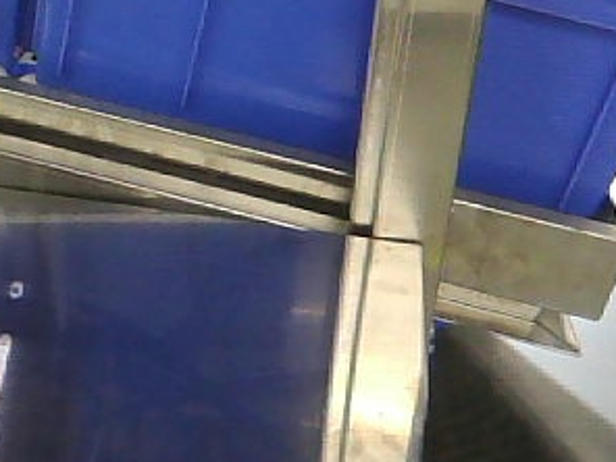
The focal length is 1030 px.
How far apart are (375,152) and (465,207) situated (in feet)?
0.35

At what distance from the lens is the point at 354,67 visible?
0.77 metres

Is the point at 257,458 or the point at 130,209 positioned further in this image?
the point at 130,209

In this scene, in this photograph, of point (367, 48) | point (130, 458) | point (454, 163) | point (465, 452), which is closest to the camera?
point (465, 452)

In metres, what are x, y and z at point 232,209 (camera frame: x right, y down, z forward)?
(-0.054, -0.016, 0.744)

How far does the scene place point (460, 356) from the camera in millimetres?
112

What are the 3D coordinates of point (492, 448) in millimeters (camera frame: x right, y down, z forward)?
(17, 21, 104)

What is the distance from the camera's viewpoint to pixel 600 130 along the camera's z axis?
2.575 ft

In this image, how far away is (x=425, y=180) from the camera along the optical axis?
70.6 cm

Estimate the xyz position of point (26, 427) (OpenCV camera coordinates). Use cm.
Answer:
(-14.1, 9.9, 51.6)

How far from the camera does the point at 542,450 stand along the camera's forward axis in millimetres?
95

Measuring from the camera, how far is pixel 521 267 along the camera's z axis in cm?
79.4

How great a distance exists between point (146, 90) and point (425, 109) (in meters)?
0.23

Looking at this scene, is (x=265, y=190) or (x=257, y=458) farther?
(x=265, y=190)

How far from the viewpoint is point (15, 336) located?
0.58 metres

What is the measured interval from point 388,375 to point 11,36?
17.28 inches

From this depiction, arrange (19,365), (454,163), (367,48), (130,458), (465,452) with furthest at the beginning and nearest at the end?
(367,48)
(454,163)
(19,365)
(130,458)
(465,452)

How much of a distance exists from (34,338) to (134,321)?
60 millimetres

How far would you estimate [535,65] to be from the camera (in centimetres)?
76.1

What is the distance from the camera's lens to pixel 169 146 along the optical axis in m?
0.76

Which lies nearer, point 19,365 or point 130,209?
point 19,365

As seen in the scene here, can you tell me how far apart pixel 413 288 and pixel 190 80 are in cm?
24.3

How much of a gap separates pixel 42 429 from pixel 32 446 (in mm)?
13
